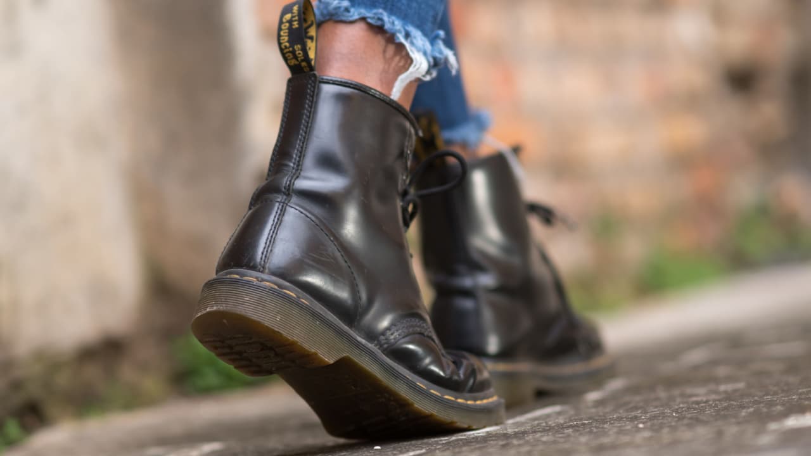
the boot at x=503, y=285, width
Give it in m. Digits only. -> 0.100
